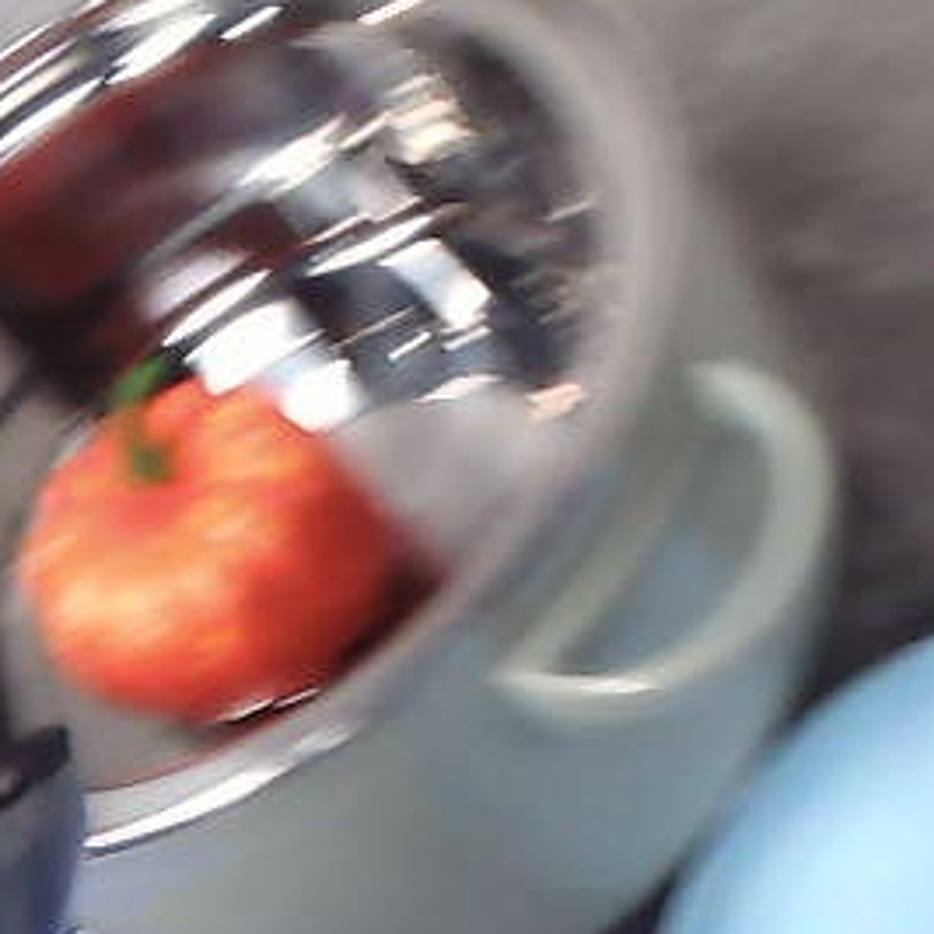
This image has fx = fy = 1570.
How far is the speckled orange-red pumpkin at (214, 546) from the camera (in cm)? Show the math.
True size ≈ 7.6 cm
Edge pixels: (75, 686), (320, 441)
Size in the image = √((320 − 75)² + (686 − 441)²) = 346 px
Distance = focal length × true size ÷ size in the image = 1570 × 7.6 ÷ 346 = 34.5 cm
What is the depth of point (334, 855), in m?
0.281
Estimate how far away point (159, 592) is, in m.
0.334
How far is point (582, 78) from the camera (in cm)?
32.6
